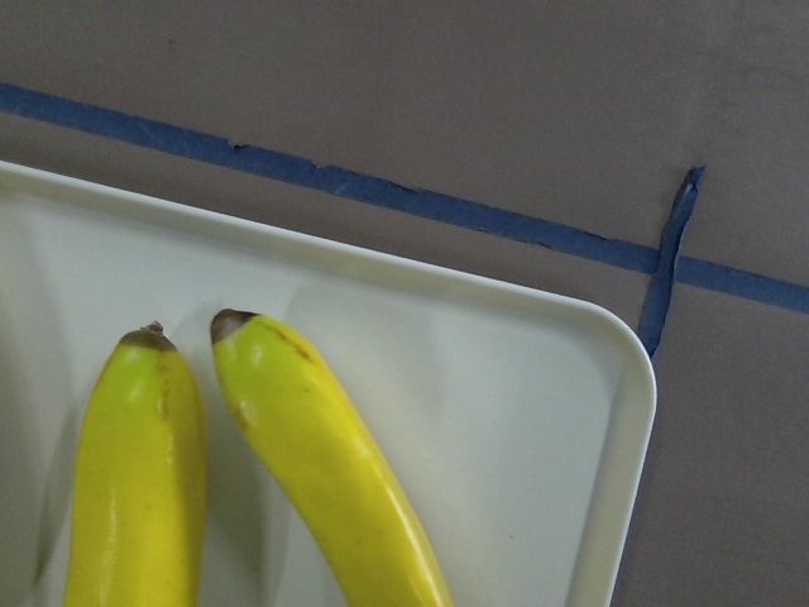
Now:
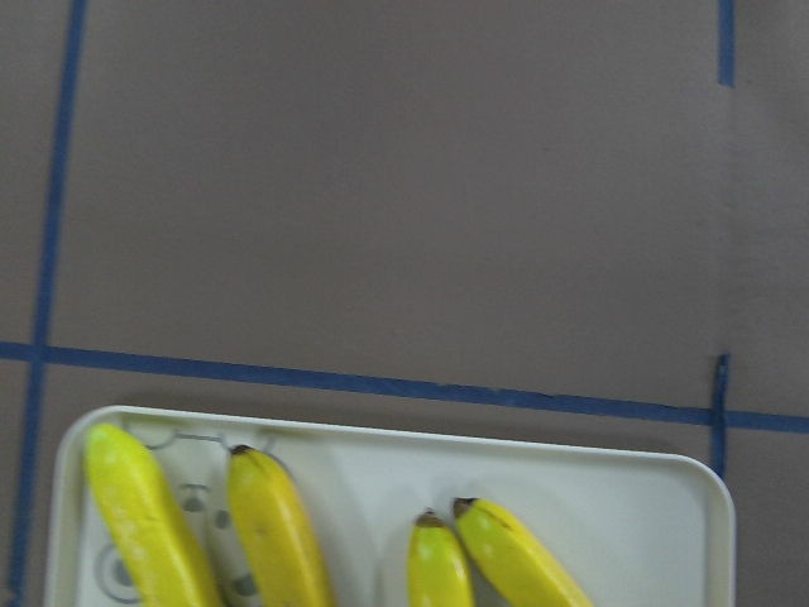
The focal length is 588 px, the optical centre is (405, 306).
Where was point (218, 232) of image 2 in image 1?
out of view
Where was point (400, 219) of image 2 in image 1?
out of view
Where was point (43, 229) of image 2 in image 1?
out of view
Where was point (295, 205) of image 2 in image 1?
out of view
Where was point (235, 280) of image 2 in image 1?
out of view
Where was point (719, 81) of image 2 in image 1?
out of view
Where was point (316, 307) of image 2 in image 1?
out of view
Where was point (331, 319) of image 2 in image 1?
out of view
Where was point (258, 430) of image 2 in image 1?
out of view
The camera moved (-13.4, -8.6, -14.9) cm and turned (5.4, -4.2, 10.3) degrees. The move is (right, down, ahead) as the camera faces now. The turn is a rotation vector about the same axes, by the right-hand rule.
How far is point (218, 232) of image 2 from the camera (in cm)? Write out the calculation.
Match in image 1: out of view, so can't triangulate
Estimated depth ≈ 38.3 cm
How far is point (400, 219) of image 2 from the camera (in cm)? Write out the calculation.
Match in image 1: out of view, so can't triangulate
Estimated depth ≈ 38.1 cm
